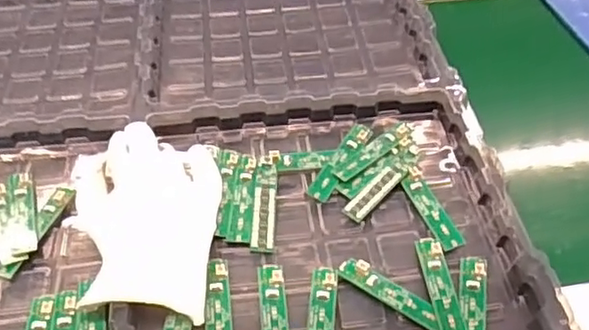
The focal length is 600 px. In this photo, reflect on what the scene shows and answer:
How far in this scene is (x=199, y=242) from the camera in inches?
16.56

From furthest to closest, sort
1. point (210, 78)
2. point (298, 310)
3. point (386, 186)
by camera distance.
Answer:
point (210, 78)
point (386, 186)
point (298, 310)

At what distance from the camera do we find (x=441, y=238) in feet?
1.438

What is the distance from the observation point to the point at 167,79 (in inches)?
22.52

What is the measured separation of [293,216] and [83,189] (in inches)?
6.27

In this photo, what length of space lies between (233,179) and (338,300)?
131mm

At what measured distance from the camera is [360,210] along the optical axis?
457 mm

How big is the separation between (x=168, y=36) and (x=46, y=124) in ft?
0.557

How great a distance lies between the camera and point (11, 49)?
0.604 metres

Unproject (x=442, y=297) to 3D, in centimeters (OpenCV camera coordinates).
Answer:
(10.0, 9.0, 40.2)

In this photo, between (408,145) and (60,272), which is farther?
(408,145)

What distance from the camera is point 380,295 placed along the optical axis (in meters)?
0.406

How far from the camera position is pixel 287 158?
49.3 cm

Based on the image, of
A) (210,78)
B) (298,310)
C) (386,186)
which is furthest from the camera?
(210,78)

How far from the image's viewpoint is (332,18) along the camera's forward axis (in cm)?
63.2

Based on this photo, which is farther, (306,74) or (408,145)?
(306,74)

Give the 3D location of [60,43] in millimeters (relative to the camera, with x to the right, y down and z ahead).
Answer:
(-237, -123, 609)

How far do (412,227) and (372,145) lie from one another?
82 millimetres

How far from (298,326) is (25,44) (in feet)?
1.361

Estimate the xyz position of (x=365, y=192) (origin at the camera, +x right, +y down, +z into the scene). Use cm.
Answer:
(5.6, 2.1, 46.9)

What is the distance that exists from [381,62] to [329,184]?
167 millimetres

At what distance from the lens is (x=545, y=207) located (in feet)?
1.629

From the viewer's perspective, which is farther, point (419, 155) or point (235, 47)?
point (235, 47)
